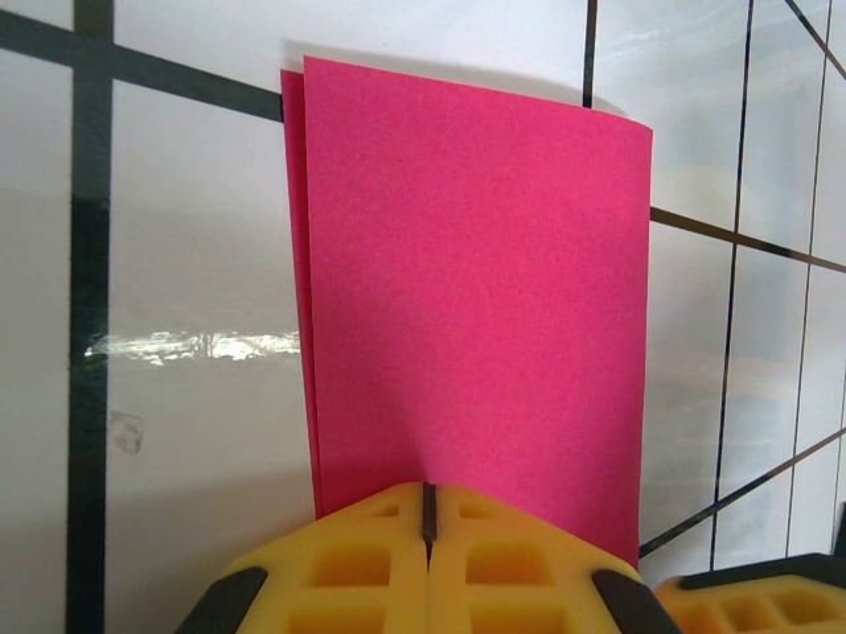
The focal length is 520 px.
**Question:** Let me know the depth of the pink sheet at (477, 237). No need to be exact.
**Answer:** 101 millimeters

**Question:** Say the move that gets the fingers lined up with the pink sheet at (477, 237). No need to be exact.
**Answer:** right 9 millimeters; up 42 millimeters

